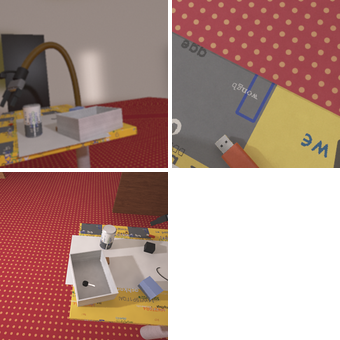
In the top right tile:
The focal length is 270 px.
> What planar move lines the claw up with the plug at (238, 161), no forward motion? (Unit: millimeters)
Right 1 mm, down 60 mm
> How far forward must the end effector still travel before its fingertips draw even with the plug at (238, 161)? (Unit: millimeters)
74 mm
